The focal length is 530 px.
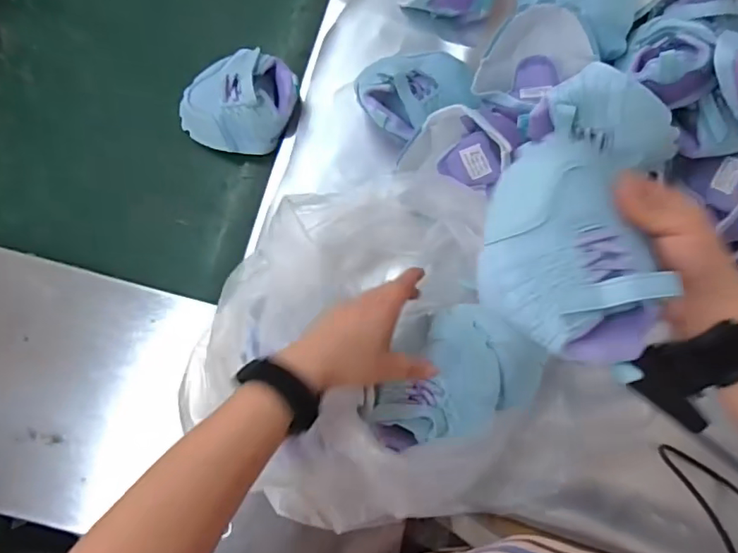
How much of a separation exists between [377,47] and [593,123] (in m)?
0.271

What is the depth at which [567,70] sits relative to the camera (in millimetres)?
555

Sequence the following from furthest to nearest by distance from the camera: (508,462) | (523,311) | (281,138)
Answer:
(281,138) > (508,462) > (523,311)

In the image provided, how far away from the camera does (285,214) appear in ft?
1.672

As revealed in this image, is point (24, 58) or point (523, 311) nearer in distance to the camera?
point (523, 311)

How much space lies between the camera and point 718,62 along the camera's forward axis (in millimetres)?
449

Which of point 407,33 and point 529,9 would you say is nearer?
point 529,9

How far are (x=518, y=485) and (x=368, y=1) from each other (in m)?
0.559

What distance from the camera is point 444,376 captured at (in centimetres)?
48.5

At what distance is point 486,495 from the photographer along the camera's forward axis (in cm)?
47.2

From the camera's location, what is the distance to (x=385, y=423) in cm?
49.1

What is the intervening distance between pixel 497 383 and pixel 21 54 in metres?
0.645

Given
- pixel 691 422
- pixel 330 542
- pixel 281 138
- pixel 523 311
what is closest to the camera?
pixel 523 311

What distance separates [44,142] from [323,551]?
54.5cm

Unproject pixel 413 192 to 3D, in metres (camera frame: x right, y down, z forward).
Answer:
(0.051, -0.089, 0.566)

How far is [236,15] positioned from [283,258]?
1.224ft

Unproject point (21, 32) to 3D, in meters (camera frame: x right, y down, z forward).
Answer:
(-0.400, -0.286, 0.670)

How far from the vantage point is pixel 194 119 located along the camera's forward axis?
61.7cm

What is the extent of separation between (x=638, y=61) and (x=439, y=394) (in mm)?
374

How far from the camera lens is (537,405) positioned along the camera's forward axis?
49.9cm

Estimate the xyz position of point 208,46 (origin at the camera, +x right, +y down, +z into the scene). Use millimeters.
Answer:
(-193, -284, 684)

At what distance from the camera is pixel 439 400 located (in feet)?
1.571

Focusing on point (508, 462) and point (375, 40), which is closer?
point (508, 462)
